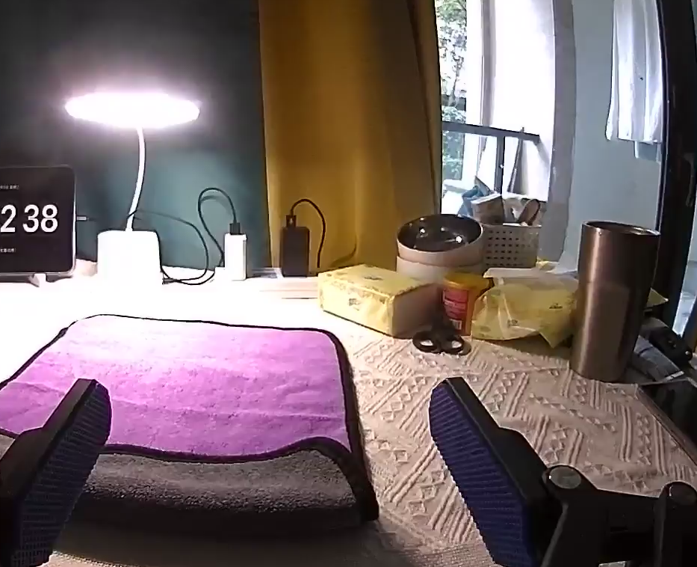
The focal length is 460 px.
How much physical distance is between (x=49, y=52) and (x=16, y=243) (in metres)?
0.31

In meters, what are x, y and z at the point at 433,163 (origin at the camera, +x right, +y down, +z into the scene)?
(0.133, -0.179, 0.676)

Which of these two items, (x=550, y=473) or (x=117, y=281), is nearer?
(x=550, y=473)

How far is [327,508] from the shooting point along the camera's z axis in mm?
221

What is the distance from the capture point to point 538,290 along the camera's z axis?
488mm

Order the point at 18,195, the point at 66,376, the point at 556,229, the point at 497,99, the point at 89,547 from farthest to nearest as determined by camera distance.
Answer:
the point at 497,99 > the point at 556,229 > the point at 18,195 > the point at 66,376 > the point at 89,547

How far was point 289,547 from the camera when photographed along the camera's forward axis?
0.708ft

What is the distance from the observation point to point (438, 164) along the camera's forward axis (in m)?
0.68

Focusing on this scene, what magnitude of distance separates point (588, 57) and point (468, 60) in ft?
2.36

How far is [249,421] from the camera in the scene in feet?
1.06

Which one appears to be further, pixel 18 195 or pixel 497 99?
pixel 497 99

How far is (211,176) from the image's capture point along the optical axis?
0.64 meters

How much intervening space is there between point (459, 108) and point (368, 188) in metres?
2.10

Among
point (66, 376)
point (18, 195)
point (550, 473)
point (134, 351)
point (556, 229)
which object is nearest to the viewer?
point (550, 473)

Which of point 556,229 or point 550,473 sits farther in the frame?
point 556,229

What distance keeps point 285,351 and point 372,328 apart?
124mm

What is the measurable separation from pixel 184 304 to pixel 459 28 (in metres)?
2.46

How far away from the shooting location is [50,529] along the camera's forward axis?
66 mm

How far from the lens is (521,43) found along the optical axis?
2.24m

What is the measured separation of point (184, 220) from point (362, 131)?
0.974 feet

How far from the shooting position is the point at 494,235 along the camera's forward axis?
0.62 meters

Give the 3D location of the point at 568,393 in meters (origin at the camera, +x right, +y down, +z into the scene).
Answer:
(0.212, 0.105, 0.393)

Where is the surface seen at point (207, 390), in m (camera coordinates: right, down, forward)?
(-0.114, 0.090, 0.360)
